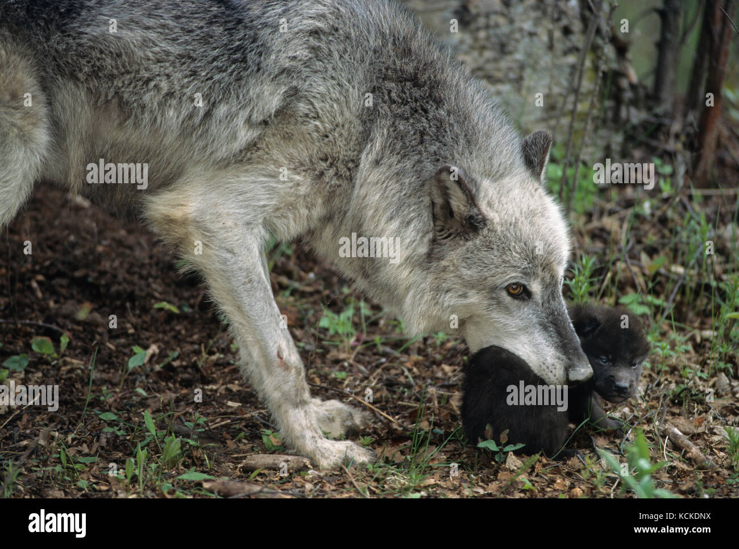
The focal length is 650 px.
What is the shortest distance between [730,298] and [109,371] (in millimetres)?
5009

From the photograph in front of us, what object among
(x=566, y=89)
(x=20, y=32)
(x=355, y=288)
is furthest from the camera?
(x=566, y=89)

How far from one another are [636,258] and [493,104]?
272cm

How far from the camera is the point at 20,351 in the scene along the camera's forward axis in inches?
211

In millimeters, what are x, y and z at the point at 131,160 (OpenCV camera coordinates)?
(-1629, -781, 4465)

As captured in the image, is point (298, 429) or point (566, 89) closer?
point (298, 429)

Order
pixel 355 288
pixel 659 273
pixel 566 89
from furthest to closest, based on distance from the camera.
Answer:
pixel 566 89 > pixel 659 273 > pixel 355 288

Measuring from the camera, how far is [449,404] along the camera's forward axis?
4926mm

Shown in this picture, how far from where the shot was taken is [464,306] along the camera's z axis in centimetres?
435

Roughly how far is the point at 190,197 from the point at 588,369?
2.75 meters

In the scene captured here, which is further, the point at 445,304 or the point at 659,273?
the point at 659,273

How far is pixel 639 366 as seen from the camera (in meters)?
4.41

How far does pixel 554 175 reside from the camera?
720 cm

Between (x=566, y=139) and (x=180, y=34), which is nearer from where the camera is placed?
(x=180, y=34)

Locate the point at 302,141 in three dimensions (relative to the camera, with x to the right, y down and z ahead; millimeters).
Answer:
(-427, -847, 4180)

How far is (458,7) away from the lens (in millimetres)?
7531

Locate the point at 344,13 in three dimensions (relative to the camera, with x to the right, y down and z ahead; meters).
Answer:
(-0.17, -1.77, 4.43)

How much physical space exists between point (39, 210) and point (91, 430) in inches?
129

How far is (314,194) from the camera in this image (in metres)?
4.27

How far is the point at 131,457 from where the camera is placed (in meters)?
4.11

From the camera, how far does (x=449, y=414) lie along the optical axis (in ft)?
15.7

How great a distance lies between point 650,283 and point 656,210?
5.60 ft

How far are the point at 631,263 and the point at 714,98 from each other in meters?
2.14
